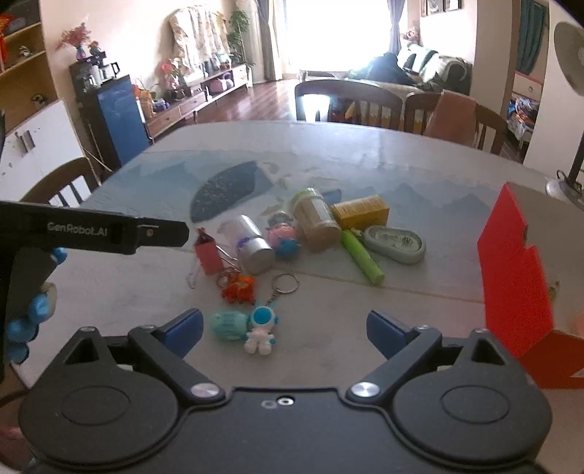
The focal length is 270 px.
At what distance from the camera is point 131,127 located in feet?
6.501

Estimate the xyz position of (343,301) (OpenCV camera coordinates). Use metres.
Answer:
(0.059, 0.054, 0.276)

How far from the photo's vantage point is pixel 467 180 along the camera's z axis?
0.423 m

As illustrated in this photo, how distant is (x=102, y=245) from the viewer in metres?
0.117

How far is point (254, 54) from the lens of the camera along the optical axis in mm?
3662

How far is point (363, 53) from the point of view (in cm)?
346.8

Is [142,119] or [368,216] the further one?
[142,119]

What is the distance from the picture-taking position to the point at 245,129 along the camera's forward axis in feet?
2.069

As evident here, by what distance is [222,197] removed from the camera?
0.429 m

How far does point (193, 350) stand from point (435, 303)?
0.847 ft

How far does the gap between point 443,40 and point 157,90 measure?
3165mm

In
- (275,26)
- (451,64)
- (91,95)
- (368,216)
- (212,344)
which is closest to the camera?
(212,344)

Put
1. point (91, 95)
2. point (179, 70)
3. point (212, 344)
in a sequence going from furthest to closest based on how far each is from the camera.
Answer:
point (179, 70) → point (91, 95) → point (212, 344)

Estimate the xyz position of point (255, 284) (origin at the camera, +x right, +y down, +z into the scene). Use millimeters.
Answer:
(-35, 40, 301)

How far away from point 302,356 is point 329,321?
1.77 inches

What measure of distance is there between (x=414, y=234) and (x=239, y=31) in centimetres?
462.7

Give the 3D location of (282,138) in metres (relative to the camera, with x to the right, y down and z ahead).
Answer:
(-0.010, -0.246, 0.571)

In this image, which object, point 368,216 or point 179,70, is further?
point 179,70

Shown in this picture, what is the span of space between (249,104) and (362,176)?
11.522 ft

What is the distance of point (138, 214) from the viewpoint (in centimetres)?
42.1

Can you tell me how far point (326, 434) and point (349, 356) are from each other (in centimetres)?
20.6

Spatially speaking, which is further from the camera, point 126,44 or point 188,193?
point 126,44

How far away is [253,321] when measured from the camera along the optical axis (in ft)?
0.817
